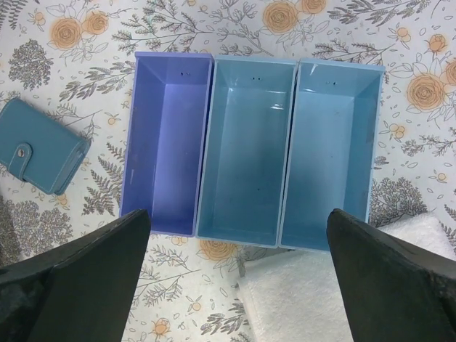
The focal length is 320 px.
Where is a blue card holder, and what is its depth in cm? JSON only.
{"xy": [41, 152], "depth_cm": 35.4}
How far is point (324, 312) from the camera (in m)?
0.294
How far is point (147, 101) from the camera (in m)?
0.325
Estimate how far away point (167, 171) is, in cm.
36.2
